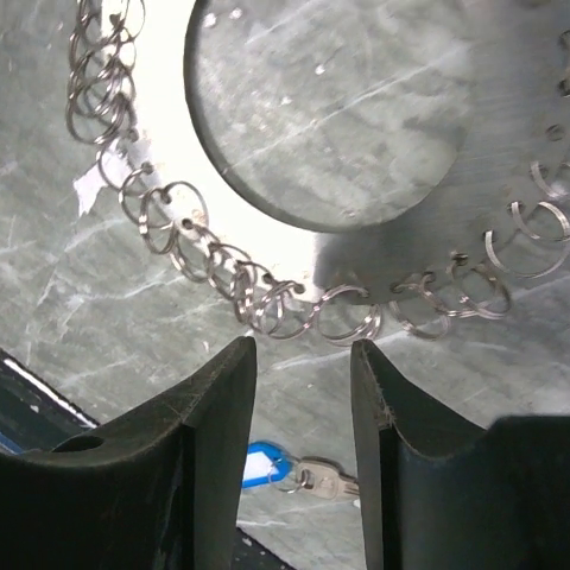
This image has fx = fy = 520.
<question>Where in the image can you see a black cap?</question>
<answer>Not in frame</answer>
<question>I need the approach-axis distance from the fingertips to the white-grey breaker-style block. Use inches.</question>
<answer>Not in frame</answer>
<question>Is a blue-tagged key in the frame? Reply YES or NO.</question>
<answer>YES</answer>
